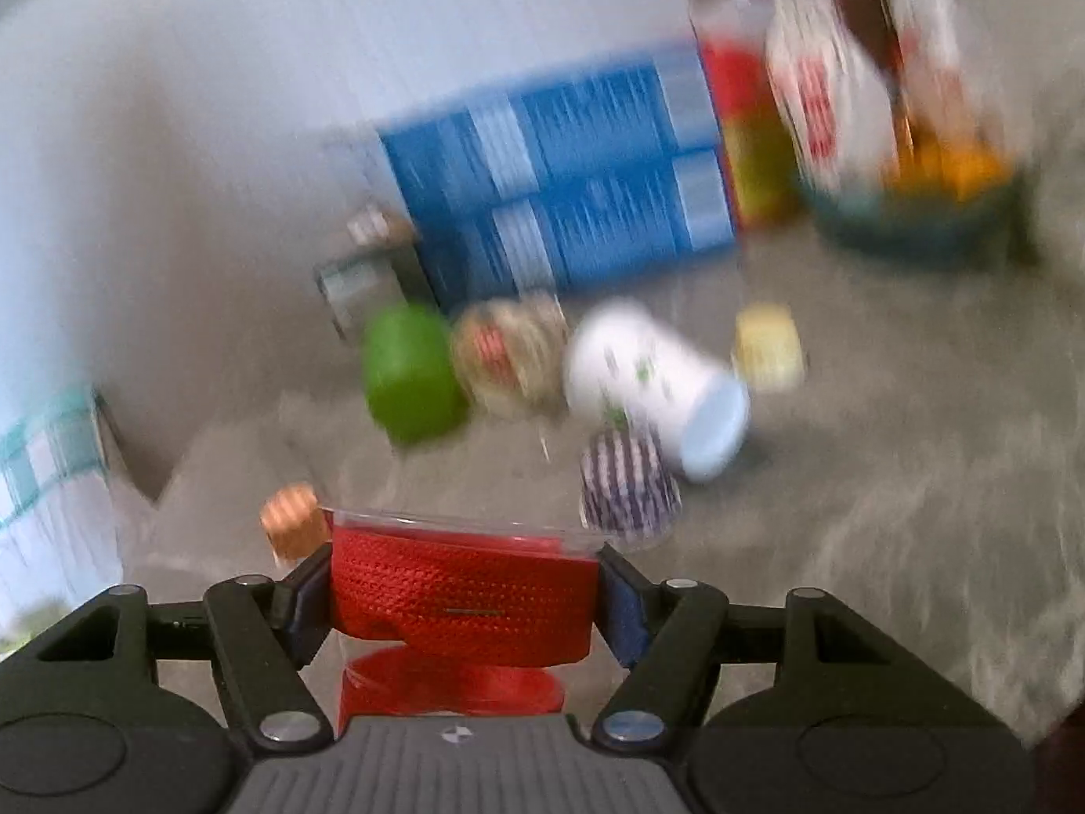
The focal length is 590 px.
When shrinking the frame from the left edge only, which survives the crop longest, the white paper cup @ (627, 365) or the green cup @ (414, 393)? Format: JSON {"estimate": "the white paper cup"}
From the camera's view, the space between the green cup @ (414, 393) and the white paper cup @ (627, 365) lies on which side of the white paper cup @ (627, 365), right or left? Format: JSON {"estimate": "left"}
